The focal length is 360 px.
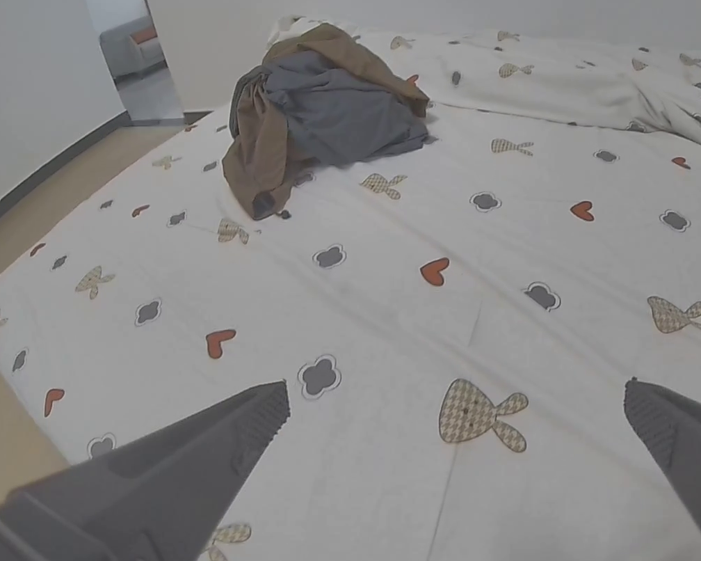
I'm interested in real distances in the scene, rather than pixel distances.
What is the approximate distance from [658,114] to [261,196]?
77.5 cm

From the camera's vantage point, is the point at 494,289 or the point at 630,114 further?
the point at 630,114

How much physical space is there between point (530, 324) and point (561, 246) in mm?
129

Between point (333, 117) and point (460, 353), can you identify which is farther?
point (333, 117)

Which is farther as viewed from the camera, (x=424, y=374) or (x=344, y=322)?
(x=344, y=322)

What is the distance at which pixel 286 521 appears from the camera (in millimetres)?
291

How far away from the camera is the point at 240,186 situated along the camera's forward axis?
0.608 m

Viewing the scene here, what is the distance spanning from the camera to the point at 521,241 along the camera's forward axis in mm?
428

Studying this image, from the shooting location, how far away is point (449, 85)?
796 millimetres

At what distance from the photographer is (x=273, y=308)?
0.458 meters

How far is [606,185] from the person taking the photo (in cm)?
45.4

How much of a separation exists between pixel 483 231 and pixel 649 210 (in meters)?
0.256

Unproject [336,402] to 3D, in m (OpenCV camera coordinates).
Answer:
(-0.016, 0.117, 0.355)

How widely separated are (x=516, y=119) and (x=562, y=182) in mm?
258

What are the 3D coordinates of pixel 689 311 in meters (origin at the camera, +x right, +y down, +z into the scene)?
(0.361, 0.053, 0.286)

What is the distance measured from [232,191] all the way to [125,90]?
4038 mm

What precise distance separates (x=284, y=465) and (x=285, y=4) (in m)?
1.623

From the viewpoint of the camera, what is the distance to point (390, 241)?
1.604 feet

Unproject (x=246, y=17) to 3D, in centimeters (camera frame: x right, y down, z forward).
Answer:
(-54.9, -115.8, 141.6)

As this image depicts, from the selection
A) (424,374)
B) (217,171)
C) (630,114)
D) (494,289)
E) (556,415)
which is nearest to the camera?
(556,415)

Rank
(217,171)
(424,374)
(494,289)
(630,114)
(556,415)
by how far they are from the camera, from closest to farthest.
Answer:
1. (556,415)
2. (424,374)
3. (494,289)
4. (630,114)
5. (217,171)

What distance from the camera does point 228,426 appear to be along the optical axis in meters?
0.086

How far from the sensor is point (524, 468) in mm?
263
